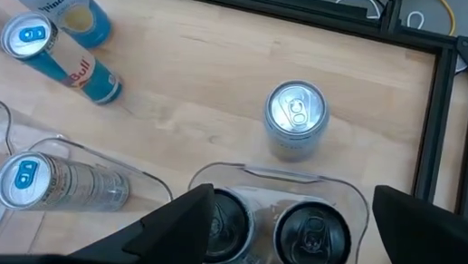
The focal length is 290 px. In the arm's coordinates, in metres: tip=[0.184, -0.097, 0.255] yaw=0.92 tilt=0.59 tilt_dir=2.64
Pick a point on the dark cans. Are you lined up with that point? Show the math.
Dark cans: at (311, 231)
Going straight down, the gripper lands at: (296, 200)
Error right in the image ≈ 0.011 m
Error up in the image ≈ -0.022 m
Image right, in the arm's axes = (cos(yaw), sin(yaw)) = (cos(0.92), sin(0.92)) = (0.606, 0.796)
Image up, in the arm's axes = (-sin(yaw), cos(yaw)) = (-0.796, 0.606)
Move = error right × image right + error up × image up = 0.011 × (0.606, 0.796) + (-0.022) × (-0.796, 0.606) = (0.024, -0.005) m
Goal = tip + move = (0.184, -0.097) + (0.024, -0.005) = (0.208, -0.102) m
Length of the move = √(0.024² + (-0.005)²) = 0.025 m
Lined up (within 0.02 m)? 0.025 ≥ 0.02, so no
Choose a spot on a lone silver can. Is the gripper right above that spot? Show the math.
Lone silver can: at (295, 118)
Going straight down, the gripper lands at: (296, 200)
Error right in the image ≈ 0.000 m
Error up in the image ≈ 0.076 m
Image right, in the arm's axes = (cos(yaw), sin(yaw)) = (cos(0.92), sin(0.92)) = (0.606, 0.796)
Image up, in the arm's axes = (-sin(yaw), cos(yaw)) = (-0.796, 0.606)
Move = error right × image right + error up × image up = 0.000 × (0.606, 0.796) + 0.076 × (-0.796, 0.606) = (-0.060, 0.046) m
Goal = tip + move = (0.184, -0.097) + (-0.060, 0.046) = (0.124, -0.051) m
Length of the move = √((-0.060)² + 0.046²) = 0.076 m
Lined up (within 0.02 m)? 0.076 ≥ 0.02, so no
